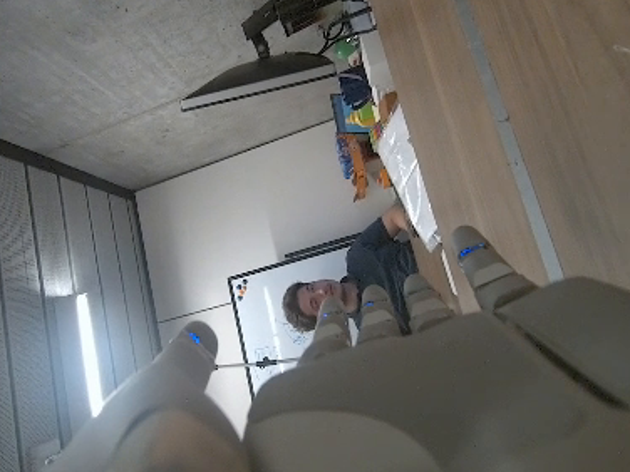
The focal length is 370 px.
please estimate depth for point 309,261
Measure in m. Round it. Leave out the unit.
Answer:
2.0
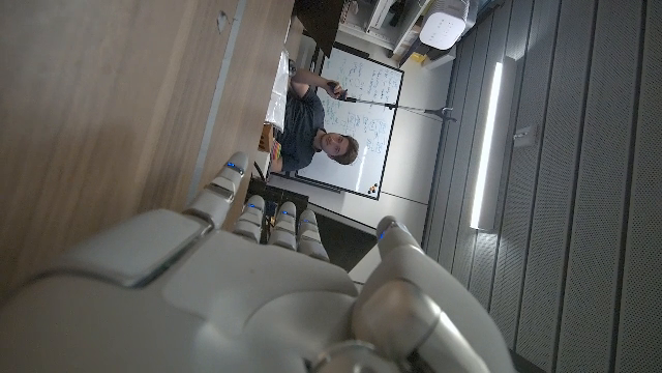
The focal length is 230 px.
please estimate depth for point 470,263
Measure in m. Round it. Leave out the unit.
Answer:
1.8
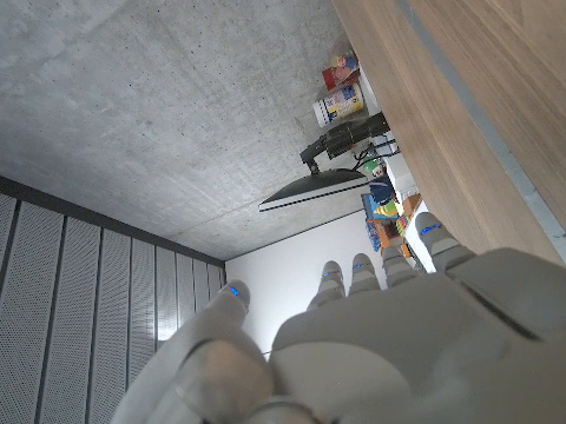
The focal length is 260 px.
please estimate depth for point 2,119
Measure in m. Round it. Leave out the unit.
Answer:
1.0
